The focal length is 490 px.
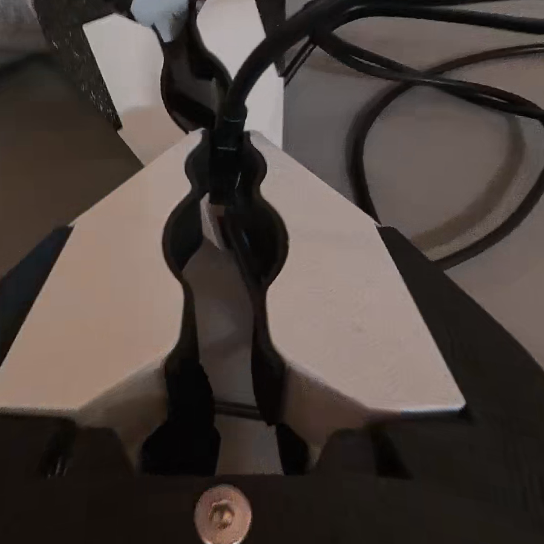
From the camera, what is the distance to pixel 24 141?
23.5cm

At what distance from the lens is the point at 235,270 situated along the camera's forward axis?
0.686 feet

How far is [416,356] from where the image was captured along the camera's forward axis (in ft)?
0.251

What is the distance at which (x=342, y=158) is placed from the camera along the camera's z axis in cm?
23.8

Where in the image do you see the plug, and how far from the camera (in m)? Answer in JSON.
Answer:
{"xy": [226, 169], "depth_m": 0.137}

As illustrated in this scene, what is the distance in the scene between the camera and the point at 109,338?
7.5 cm

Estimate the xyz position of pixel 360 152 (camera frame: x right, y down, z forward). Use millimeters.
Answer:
(42, -60, 233)

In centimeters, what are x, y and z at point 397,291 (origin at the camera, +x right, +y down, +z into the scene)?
(2.0, 0.2, 8.6)

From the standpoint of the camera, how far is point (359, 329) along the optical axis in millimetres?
79

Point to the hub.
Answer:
[189, 76]

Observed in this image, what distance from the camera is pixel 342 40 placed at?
277 millimetres

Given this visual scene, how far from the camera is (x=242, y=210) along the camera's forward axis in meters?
0.147
